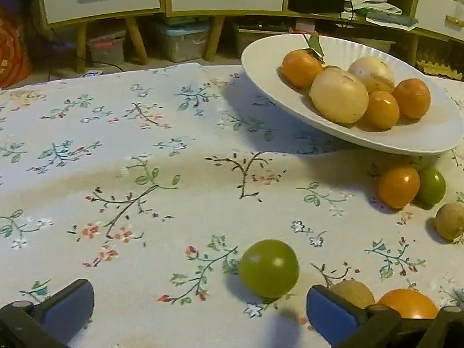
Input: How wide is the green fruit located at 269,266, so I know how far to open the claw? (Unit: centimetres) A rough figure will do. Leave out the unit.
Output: 3
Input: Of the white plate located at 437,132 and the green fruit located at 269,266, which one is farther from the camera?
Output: white plate
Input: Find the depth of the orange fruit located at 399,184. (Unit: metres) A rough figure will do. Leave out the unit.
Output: 0.20
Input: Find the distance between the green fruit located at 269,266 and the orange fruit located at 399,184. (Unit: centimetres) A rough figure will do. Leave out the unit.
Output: 12
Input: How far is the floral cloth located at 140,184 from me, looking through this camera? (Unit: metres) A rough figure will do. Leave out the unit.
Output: 0.22
